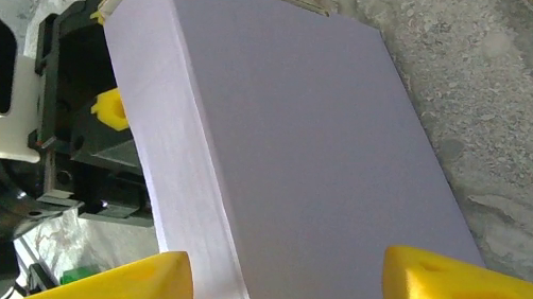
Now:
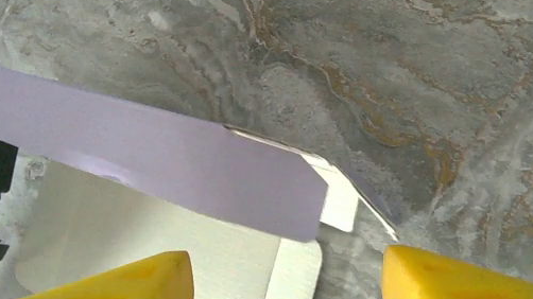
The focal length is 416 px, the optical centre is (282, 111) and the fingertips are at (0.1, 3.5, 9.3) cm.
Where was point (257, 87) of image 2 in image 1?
out of view
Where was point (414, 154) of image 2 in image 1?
out of view
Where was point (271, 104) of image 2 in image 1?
[414, 16]
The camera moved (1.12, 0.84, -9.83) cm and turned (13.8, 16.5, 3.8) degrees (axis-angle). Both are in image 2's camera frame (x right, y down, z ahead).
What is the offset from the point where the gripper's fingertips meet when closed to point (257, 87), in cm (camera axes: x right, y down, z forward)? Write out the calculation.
Same point in image 1: out of view, so can't triangulate
Estimated depth: about 34.5 cm
Right of the camera = (x - centre x) * depth / focal length = (257 - 282) * 34.5 / 416 = -2.1 cm
Down from the camera = (y - centre y) * depth / focal length = (87 - 111) * 34.5 / 416 = -2.0 cm
From the fingertips = (right, down, depth) - fingertips = (-2.1, -2.0, 34.5) - (0.1, 3.5, 9.3) = (-2.2, -5.5, 25.2) cm
Between the fingers? no
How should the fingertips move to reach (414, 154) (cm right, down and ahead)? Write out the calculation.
Same point in image 1: out of view, so can't triangulate
Estimated depth: about 28.2 cm
Right of the camera = (x - centre x) * depth / focal length = (414 - 282) * 28.2 / 416 = 8.9 cm
Down from the camera = (y - centre y) * depth / focal length = (154 - 111) * 28.2 / 416 = 2.9 cm
From the fingertips = (right, down, depth) - fingertips = (8.9, 2.9, 28.2) - (0.1, 3.5, 9.3) = (8.8, -0.6, 18.9) cm
Between the fingers? no
